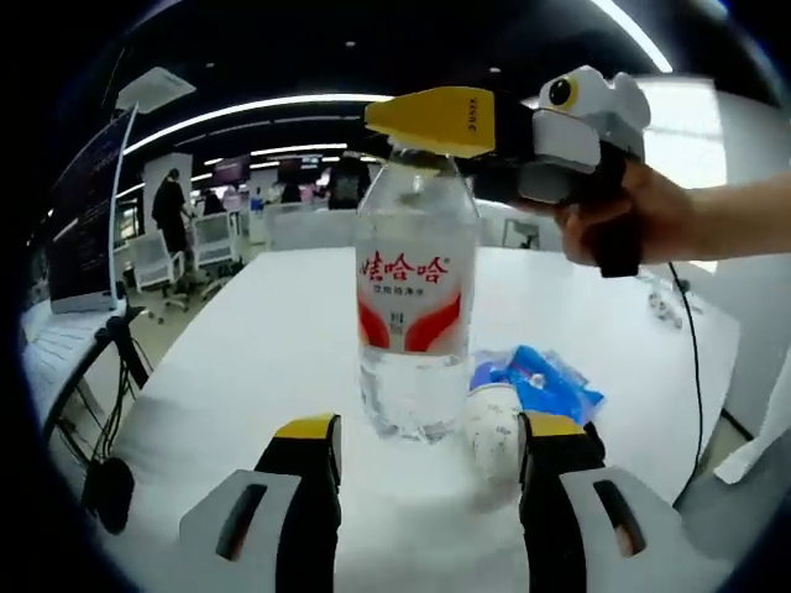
[request] What's the actual width across the red-and-white label at pixel (413, 287)?
[reply] 4.7 cm.
